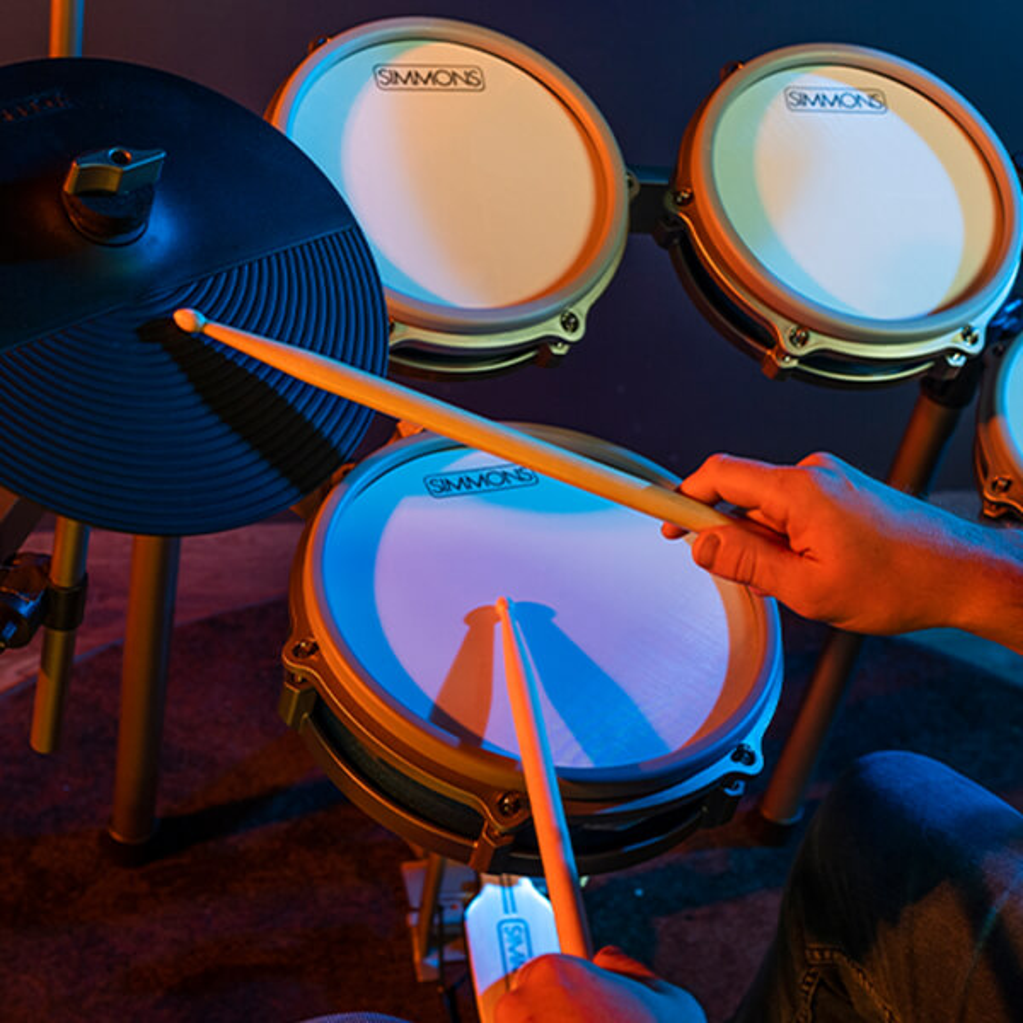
Question: Find the distance between the tom drum pad seen at x=585, y=641 and the drumstick seen at x=461, y=427. Answer in centimetres. Round it. Say it as you would aloud.
Answer: Sixteen centimetres

Question: The drum stand leg seen at x=848, y=645 nearer to the lens than the tom drum pad seen at x=585, y=641? Reply YES or NO.
Answer: NO

Question: Where along the depth axis is the drumstick seen at x=461, y=427, counting from the camera in centimetres? Round it. Say it as you would aloud.
Answer: Seventy-five centimetres

Question: Along the viewing direction, how far away is the drum hoop seen at x=497, y=762 in centimetres? Round it. Say it as you would aloud.
Answer: Seventy-six centimetres

Question: what depth is pixel x=471, y=621 at
Answer in centimetres. Round it. Say it as you would aloud.
Answer: Eighty-four centimetres

Question: What is the distance between the camera and pixel x=84, y=203 in centimetres? Round it. Say it as you would aloud.
Answer: Seventy-three centimetres

Question: What depth does the camera see pixel x=341, y=556 at in centimetres? Round it. Say it as you would aloud.
Answer: Eighty-five centimetres

